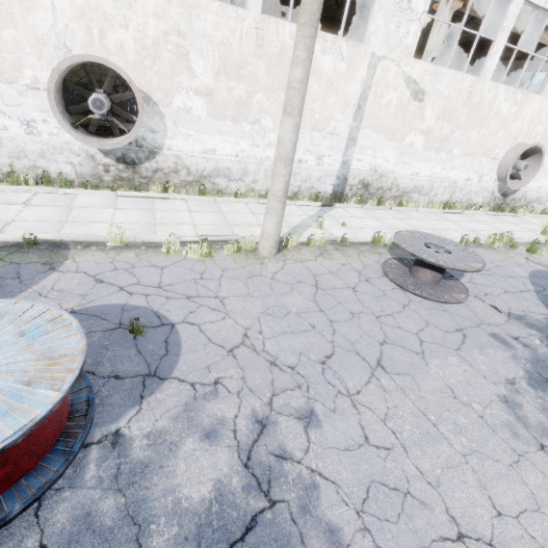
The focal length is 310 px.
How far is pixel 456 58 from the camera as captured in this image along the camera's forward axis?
2652 centimetres

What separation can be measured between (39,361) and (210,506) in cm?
208

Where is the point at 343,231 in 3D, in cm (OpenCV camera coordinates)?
(219, -137, 974)

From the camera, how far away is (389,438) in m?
3.87

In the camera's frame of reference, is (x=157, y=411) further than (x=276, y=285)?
No

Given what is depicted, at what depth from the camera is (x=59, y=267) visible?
5668 mm

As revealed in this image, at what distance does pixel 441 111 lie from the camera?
12.2 m

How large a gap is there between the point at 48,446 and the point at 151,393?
3.50 ft

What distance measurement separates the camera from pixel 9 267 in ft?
17.8

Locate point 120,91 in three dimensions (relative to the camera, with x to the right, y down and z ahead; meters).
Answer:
(-13.56, -16.23, 26.43)

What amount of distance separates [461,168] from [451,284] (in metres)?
9.28

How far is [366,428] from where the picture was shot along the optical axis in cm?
394

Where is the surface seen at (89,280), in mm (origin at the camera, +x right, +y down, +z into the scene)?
(-3305, 107, 5482)

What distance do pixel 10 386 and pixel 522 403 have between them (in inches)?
253

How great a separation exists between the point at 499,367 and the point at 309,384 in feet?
11.5

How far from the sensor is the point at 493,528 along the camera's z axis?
10.6 ft

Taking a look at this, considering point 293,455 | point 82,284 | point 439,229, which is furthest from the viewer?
point 439,229

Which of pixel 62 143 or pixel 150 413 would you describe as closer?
pixel 150 413

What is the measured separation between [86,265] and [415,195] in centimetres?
1345

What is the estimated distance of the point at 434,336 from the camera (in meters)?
5.83

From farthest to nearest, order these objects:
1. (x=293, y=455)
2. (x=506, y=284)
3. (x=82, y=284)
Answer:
(x=506, y=284) → (x=82, y=284) → (x=293, y=455)

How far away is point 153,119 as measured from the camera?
9.00 metres

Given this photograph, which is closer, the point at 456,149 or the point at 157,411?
the point at 157,411
